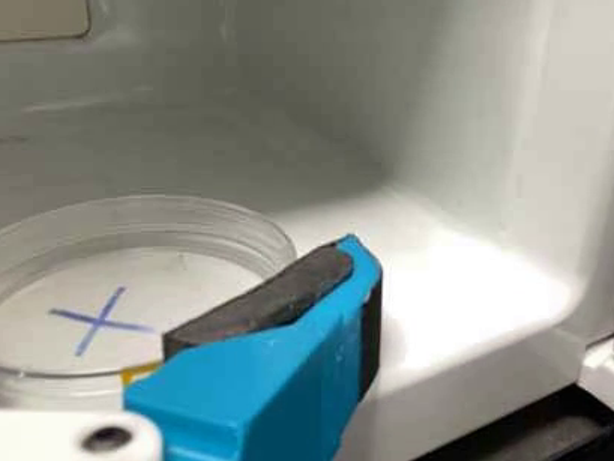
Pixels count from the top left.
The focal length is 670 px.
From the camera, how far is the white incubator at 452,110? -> approx. 23.8 centimetres
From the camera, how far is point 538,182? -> approx. 21.1 centimetres
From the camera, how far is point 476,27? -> approx. 21.6 centimetres
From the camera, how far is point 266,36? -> approx. 35.4 centimetres
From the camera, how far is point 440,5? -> approx. 22.9 centimetres
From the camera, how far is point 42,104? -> approx. 36.0 centimetres
